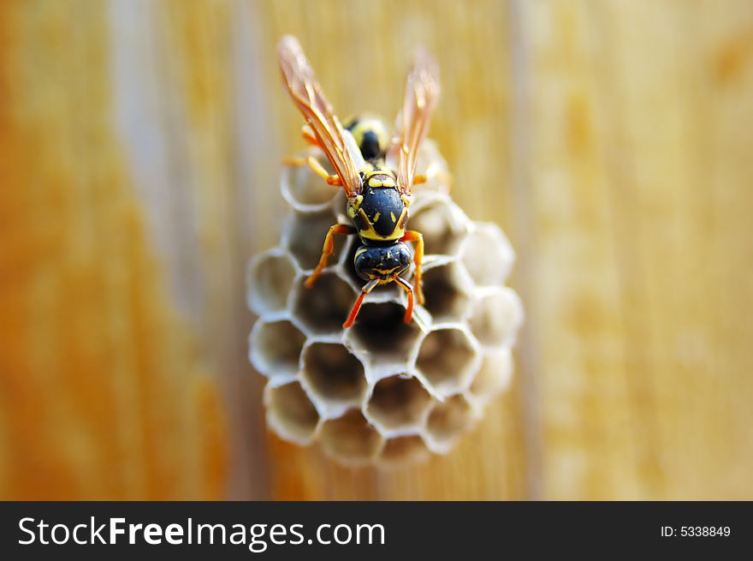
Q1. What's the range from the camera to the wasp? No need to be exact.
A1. Around 8 cm

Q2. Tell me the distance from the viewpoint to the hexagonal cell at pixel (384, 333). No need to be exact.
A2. Around 9 cm

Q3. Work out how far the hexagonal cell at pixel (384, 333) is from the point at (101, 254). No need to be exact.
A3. Around 3 cm

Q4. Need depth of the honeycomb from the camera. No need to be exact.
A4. Around 8 cm

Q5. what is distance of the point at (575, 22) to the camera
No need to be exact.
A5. Around 10 cm

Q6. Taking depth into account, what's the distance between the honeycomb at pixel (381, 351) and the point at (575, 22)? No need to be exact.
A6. Around 4 cm

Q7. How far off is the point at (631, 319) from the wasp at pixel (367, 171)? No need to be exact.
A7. Around 3 cm

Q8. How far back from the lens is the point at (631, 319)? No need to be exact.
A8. Around 10 cm

